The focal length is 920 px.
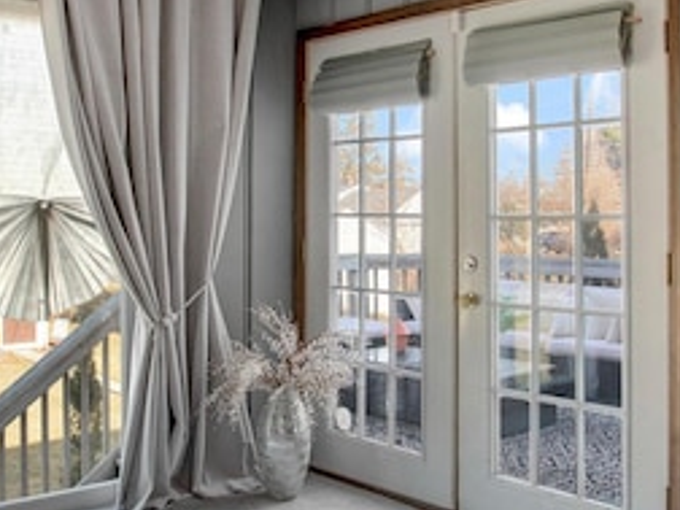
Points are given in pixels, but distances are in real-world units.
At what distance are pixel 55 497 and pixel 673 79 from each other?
283cm

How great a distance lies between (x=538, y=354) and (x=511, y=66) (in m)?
1.08

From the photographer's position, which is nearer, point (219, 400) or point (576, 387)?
point (576, 387)

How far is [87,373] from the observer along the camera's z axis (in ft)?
13.1

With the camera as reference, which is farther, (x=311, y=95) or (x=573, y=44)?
(x=311, y=95)

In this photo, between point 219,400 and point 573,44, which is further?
point 219,400

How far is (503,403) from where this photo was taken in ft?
11.7

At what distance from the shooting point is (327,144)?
4.31 m

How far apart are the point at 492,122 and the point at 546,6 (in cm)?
48

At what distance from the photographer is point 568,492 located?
3.34 metres

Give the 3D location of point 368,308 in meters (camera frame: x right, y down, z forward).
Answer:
(0.13, 0.24, 4.12)

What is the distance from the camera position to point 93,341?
397cm

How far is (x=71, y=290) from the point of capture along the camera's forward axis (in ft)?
12.5

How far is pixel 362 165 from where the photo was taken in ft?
13.6

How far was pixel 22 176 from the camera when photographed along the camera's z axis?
3648 mm

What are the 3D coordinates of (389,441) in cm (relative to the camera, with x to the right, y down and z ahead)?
(22, 81, 404)

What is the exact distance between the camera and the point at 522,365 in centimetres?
350

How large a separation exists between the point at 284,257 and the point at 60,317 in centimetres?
111

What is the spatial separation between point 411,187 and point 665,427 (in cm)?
144

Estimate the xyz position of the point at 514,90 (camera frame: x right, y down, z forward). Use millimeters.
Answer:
(661, -627, 3471)

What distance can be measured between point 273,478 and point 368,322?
789 mm
